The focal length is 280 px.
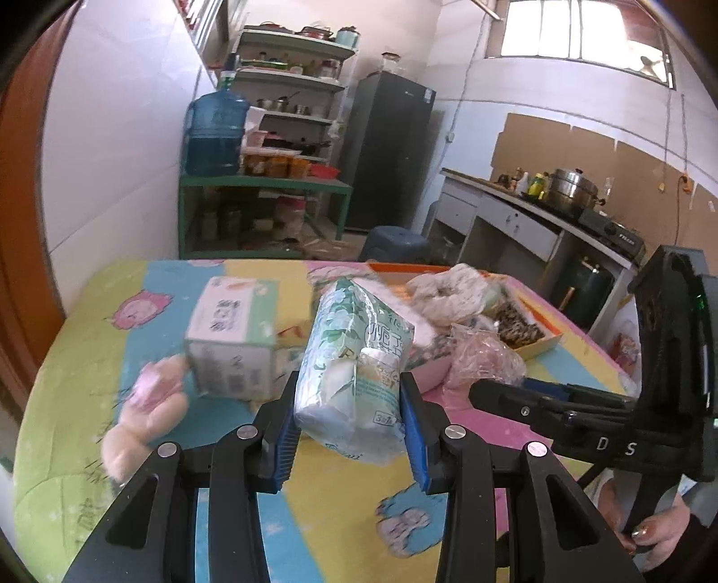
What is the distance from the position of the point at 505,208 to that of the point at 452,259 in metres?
0.540

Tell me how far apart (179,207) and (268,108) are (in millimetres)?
1428

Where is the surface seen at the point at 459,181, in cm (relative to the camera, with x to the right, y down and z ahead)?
(60.0, -71.3, 137.9)

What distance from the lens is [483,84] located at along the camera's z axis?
1.574 m

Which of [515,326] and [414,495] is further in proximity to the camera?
[515,326]

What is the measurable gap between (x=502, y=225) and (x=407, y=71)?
2.289 meters

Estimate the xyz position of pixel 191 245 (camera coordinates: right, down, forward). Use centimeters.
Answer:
(-96.1, -36.2, 140.7)

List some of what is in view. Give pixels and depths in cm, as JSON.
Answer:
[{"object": "blue stool", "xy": [395, 242], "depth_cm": 121.7}, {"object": "pink plush toy", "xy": [148, 412], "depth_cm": 13.1}, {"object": "soft tissue pack", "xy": [354, 354], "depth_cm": 10.6}, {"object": "striped cartoon tablecloth", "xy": [340, 502], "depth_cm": 15.7}, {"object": "green shelf", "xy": [265, 184], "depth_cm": 110.2}, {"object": "dark fridge", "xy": [390, 148], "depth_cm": 208.5}]

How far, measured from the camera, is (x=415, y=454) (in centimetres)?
7.9

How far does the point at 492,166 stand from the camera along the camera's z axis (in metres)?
1.687

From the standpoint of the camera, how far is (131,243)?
47.9cm

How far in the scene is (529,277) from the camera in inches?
53.61

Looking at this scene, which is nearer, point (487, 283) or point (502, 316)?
point (487, 283)

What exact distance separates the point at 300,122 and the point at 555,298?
2340 mm

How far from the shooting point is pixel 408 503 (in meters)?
0.162

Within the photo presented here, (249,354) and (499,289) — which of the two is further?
(499,289)

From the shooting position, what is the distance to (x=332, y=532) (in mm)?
135

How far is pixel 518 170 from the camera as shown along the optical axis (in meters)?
1.458
